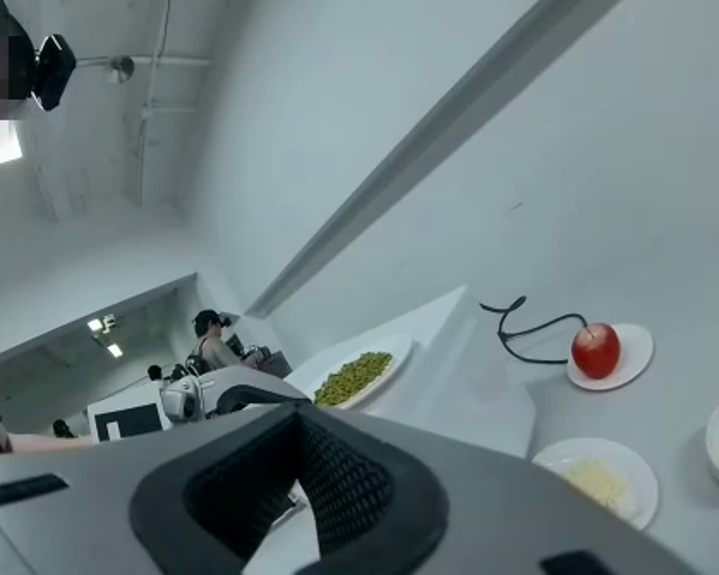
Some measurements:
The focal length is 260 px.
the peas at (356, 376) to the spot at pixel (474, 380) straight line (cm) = 14.6
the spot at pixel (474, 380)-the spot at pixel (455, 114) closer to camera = spot at pixel (474, 380)
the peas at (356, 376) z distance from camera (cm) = 26.0
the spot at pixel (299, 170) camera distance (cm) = 139.0
